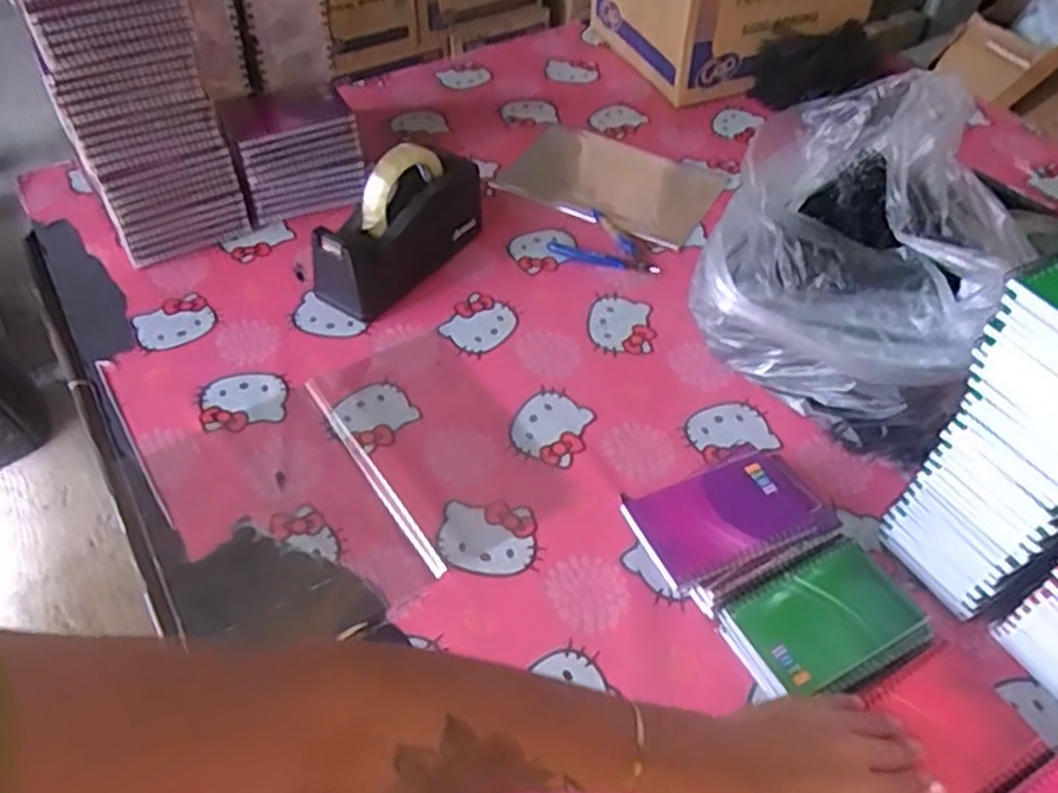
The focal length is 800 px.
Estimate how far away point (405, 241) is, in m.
0.800
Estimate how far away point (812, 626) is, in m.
0.585
